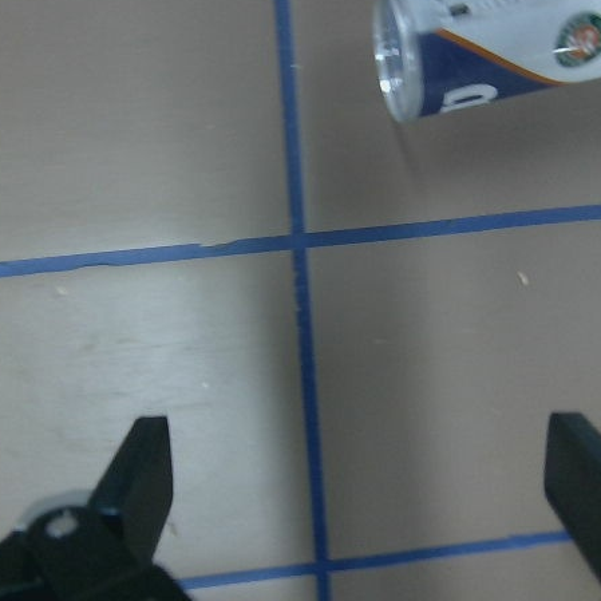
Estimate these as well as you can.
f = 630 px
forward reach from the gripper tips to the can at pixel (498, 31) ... 0.190 m
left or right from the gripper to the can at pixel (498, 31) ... right
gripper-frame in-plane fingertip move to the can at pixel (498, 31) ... 0.079 m right, then 0.127 m up
